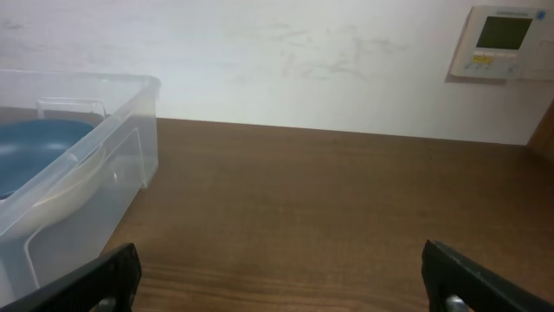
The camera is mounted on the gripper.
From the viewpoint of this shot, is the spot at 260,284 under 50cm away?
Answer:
yes
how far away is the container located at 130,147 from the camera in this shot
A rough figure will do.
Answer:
34cm
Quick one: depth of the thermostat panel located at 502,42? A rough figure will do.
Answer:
51cm
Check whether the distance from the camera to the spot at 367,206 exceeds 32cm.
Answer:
yes
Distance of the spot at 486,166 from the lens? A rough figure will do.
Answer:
52cm
